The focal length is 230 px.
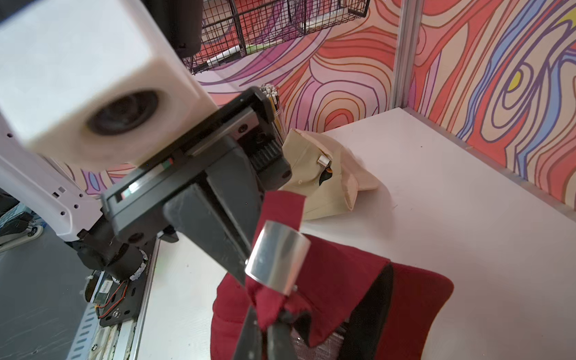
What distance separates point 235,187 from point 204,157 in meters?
0.024

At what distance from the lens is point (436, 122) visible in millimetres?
652

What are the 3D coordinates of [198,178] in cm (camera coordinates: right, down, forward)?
(-4.9, -0.1, 12.0)

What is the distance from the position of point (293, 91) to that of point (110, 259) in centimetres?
56.5

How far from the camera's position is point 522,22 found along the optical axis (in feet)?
1.406

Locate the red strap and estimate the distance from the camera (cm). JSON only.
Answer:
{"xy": [270, 307], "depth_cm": 8.2}

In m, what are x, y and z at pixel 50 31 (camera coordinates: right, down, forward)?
(-0.052, -0.030, 0.046)

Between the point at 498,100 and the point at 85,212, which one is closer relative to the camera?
the point at 85,212

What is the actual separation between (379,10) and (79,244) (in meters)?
0.790

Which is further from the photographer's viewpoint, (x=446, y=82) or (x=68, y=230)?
(x=446, y=82)

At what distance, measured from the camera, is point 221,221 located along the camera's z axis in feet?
0.372

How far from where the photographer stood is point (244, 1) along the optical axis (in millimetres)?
495

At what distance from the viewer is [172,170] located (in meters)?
0.122

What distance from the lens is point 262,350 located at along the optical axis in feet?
0.234

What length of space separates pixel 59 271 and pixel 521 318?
0.832m

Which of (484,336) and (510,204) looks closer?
(484,336)

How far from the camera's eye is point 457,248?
0.392 m

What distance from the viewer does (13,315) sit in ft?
1.363
